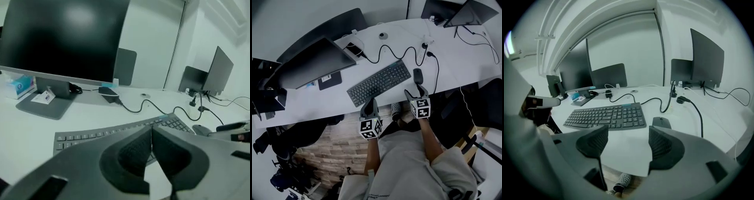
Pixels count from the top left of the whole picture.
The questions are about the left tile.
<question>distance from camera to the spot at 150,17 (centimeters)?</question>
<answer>Its depth is about 57.8 cm.</answer>
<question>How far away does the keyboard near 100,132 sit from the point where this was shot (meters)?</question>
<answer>0.244 m, roughly.</answer>
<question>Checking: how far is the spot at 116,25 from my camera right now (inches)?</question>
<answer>The spot at 116,25 sits about 8.4 in away.</answer>
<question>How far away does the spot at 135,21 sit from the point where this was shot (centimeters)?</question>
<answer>Maybe 60.1 cm.</answer>
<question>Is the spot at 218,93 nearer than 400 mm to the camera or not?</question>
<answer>No.</answer>
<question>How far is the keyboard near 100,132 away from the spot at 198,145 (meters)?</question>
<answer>roughly 0.231 m</answer>
